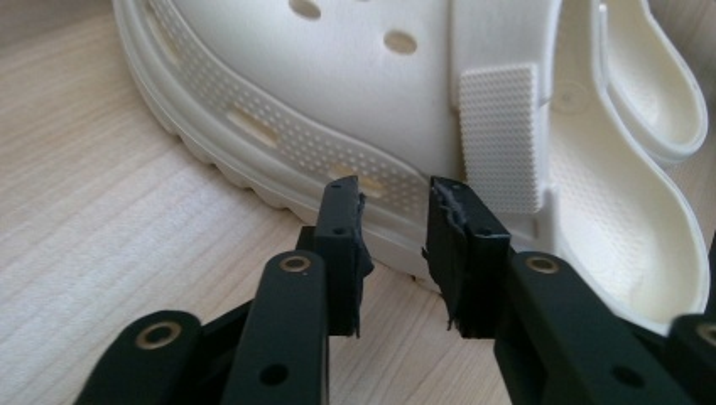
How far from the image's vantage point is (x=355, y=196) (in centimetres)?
9.2

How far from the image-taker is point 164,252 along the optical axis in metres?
0.126

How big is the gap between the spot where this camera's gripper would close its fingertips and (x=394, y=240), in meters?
0.016

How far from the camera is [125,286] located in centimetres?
11.9

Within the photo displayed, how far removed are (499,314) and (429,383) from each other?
83mm

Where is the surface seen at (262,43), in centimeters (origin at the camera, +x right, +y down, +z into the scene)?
(-2.8, -4.8, 10.9)

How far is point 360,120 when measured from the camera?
0.113 metres

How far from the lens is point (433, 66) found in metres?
0.107

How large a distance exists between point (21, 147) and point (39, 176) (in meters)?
0.011

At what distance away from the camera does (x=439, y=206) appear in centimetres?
9.0

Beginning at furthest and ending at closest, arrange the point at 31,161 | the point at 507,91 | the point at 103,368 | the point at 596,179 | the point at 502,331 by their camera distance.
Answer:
the point at 596,179, the point at 31,161, the point at 507,91, the point at 502,331, the point at 103,368

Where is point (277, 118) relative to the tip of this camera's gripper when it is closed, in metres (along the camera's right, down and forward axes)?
(-0.036, -0.029, 0.006)

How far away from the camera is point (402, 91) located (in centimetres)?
11.0

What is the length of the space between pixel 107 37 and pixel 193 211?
7.6cm

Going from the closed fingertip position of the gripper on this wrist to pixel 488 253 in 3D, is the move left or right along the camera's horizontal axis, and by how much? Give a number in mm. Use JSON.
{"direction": "right", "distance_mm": 17}

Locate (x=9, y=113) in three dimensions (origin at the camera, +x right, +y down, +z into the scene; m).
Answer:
(-0.116, -0.030, 0.121)

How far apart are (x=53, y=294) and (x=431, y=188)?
11.9 cm

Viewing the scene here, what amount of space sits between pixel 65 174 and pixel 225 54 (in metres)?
0.069

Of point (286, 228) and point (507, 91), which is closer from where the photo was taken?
point (507, 91)

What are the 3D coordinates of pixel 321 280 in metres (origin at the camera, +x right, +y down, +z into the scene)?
(-0.007, 0.014, 0.067)

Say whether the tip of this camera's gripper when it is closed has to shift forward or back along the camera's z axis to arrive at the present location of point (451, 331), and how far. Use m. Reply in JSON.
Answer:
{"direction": "forward", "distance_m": 0.045}

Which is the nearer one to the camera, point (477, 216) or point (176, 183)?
point (477, 216)

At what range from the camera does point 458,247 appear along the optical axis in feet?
0.261

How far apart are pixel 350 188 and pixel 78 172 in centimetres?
9.7

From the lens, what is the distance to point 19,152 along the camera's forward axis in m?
0.119

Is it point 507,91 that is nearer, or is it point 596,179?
point 507,91

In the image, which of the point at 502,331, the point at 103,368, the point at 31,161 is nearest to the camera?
the point at 103,368
